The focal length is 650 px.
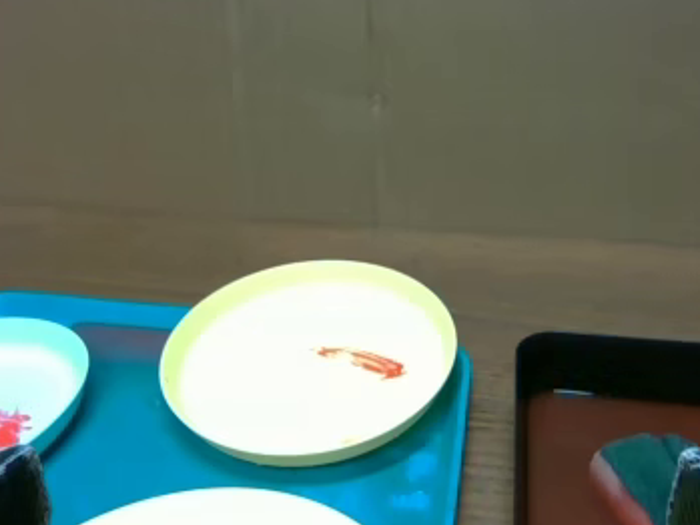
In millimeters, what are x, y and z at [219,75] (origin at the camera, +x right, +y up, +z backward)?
(-131, 189, -650)

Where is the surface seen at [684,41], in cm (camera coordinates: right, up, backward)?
(27.4, 18.2, -52.2)

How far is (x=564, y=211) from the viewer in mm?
605

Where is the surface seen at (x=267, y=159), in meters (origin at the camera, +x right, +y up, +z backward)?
(-0.085, 0.107, -0.671)

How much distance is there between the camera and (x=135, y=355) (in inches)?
18.27

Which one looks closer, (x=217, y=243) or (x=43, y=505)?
(x=43, y=505)

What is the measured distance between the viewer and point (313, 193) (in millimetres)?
672

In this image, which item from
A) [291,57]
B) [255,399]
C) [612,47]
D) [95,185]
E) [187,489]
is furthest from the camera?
[95,185]

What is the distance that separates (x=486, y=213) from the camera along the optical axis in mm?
627

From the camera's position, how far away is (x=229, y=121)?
0.67m

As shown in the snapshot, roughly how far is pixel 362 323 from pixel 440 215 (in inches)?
8.67

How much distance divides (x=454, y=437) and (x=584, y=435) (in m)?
0.07

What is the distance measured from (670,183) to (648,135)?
48mm

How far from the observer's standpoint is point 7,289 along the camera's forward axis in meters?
0.58

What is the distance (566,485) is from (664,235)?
339 millimetres

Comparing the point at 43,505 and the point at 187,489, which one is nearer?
the point at 43,505

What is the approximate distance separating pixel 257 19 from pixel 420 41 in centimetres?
15.9

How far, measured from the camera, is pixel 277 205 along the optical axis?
0.69m

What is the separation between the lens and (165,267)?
0.60 m

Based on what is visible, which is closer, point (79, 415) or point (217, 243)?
point (79, 415)

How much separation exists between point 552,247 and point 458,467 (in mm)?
310

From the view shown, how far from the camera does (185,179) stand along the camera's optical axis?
27.91 inches

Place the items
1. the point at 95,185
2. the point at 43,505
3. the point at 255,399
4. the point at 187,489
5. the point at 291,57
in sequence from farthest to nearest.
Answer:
the point at 95,185 > the point at 291,57 > the point at 255,399 > the point at 187,489 > the point at 43,505
